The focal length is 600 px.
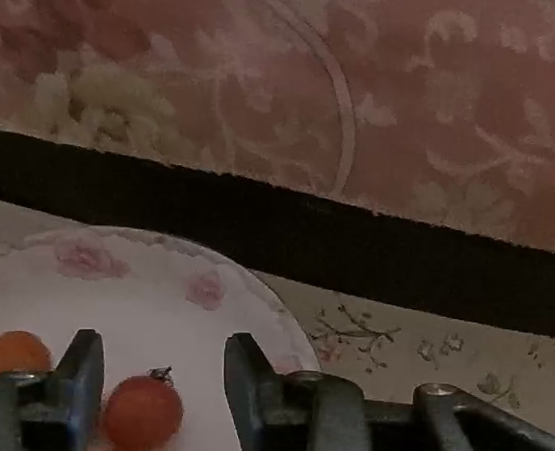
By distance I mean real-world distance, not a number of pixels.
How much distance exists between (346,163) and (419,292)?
76 mm

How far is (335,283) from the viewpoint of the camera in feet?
0.959

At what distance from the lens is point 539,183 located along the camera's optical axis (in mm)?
235

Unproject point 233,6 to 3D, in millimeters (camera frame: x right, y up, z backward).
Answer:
(-16, 93, -242)

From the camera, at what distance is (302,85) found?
0.247 m

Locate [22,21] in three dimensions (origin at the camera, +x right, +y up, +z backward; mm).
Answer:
(-120, 100, -260)

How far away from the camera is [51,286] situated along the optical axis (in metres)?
0.260

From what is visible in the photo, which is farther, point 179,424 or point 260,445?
point 179,424

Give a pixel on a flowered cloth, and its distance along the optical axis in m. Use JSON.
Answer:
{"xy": [440, 349], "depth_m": 0.274}

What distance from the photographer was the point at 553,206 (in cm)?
23.7

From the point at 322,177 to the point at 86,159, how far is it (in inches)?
4.66

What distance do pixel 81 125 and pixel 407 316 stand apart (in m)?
0.182

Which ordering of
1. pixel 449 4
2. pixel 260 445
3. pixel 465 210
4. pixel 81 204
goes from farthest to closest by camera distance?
pixel 81 204
pixel 465 210
pixel 449 4
pixel 260 445

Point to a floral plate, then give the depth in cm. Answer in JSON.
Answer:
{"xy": [157, 285], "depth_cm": 26.6}

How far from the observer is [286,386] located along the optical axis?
0.107 m

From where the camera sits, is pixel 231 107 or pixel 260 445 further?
pixel 231 107

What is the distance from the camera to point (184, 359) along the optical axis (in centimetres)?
24.9

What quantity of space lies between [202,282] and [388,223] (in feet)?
0.284

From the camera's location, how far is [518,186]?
0.782 feet
